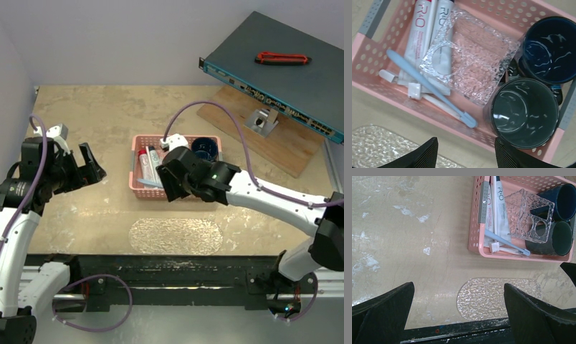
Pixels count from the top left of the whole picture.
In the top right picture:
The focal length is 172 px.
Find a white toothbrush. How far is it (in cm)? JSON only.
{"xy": [434, 102], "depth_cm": 28.8}
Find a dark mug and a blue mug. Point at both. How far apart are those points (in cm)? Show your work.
Dark mug: at (524, 112), depth ≈ 28.9 cm
Blue mug: at (553, 47), depth ≈ 26.9 cm
Gap in the image plane ≈ 11.1 cm
Depth gap = 28.9 - 26.9 = 2.0 cm
Distance = sqrt(gap in the image plane^2 + depth gap^2) = sqrt(11.1^2 + 2.0^2) = 11.3 cm
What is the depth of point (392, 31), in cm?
25.5
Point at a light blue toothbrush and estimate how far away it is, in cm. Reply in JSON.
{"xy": [429, 87], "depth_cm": 27.1}
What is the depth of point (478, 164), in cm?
30.1
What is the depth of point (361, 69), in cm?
23.0
